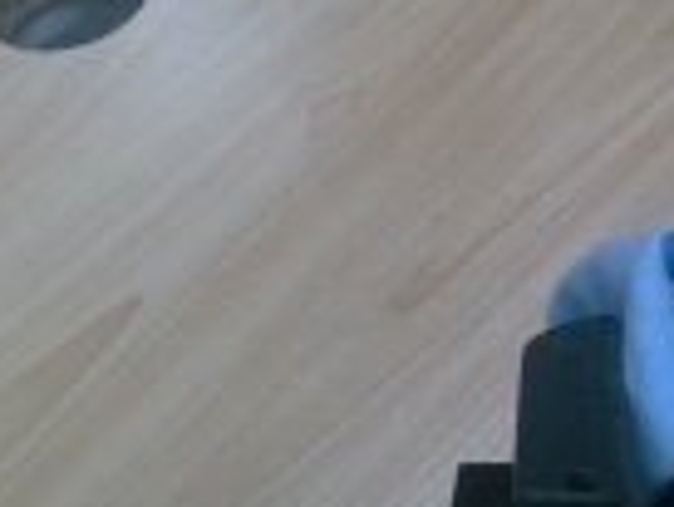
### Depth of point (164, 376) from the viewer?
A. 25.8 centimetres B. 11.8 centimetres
A

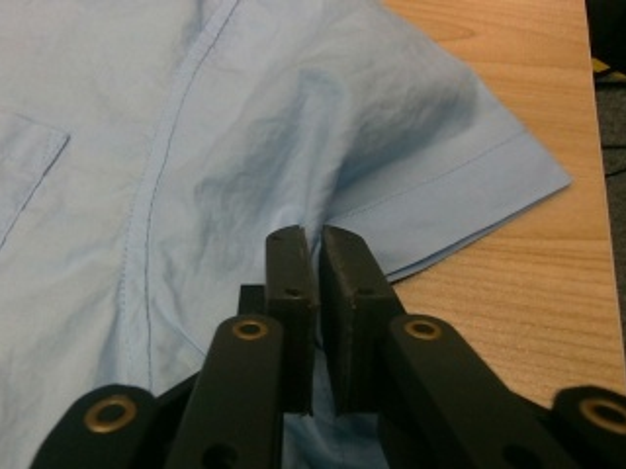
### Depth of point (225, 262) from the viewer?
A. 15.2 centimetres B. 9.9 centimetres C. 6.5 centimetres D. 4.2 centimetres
B

